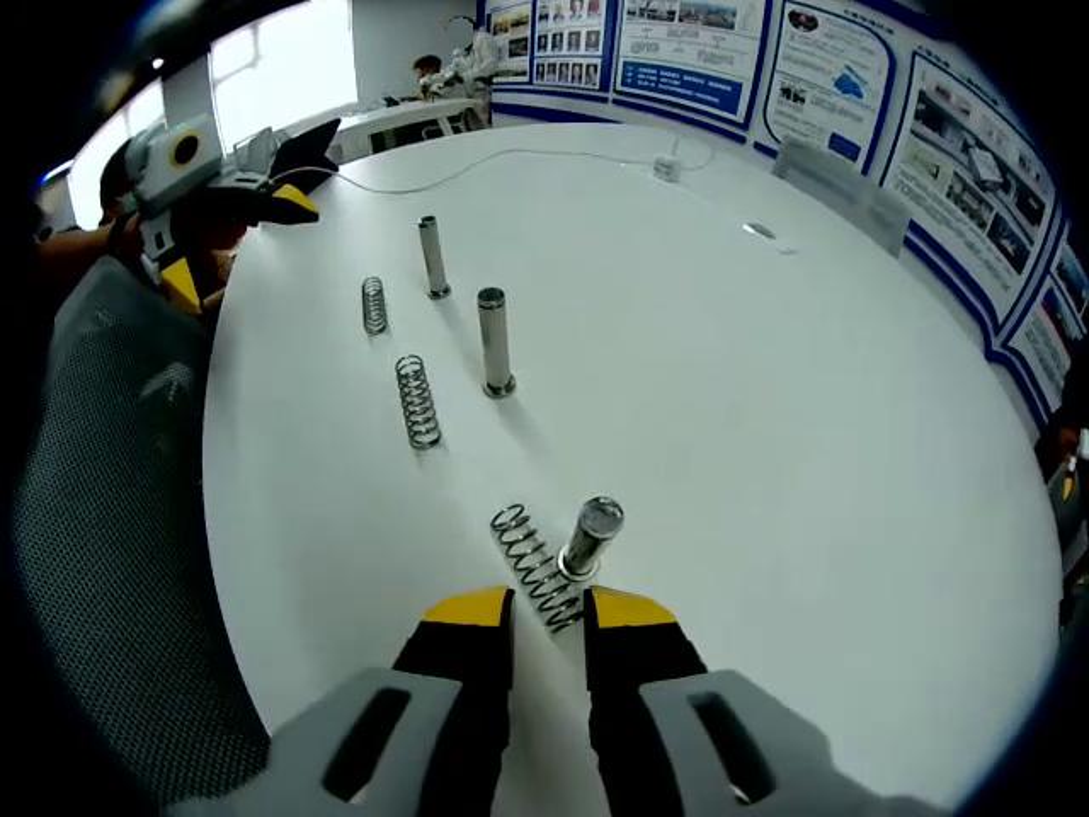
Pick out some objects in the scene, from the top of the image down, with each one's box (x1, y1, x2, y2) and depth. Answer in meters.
white plastic device: [653, 155, 681, 184]; 0.394 m
metal pin: [419, 216, 451, 300]; 0.222 m
metal spring: [362, 276, 388, 335]; 0.204 m
metal pin: [478, 288, 516, 398]; 0.171 m
metal spring: [395, 354, 442, 449]; 0.171 m
metal pin: [556, 497, 624, 582]; 0.087 m
metal spring: [490, 504, 584, 633]; 0.126 m

